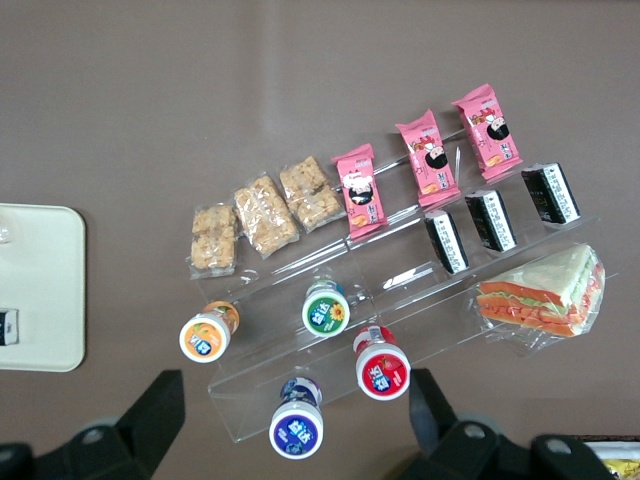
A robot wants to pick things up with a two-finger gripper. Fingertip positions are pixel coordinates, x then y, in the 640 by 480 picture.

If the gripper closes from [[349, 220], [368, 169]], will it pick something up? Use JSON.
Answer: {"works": false, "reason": "too_narrow"}

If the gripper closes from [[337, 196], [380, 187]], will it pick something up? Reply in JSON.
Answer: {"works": true}

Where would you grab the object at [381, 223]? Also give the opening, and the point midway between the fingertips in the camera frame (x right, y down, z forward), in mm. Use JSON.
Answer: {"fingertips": [[336, 198], [381, 189]], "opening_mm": 69, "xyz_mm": [51, -68, 566]}

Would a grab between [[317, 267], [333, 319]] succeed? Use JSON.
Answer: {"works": false, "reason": "finger_hits_object"}

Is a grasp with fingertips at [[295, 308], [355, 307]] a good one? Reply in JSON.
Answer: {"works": true}

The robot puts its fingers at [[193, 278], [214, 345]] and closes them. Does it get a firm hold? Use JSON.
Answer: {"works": false, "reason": "finger_hits_object"}

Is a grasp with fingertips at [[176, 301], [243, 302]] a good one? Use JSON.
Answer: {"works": false, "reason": "slips"}

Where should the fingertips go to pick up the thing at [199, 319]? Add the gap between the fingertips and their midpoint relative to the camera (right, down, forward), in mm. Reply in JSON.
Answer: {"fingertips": [[188, 311], [233, 351]], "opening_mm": 75, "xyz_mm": [-140, 112, 475]}

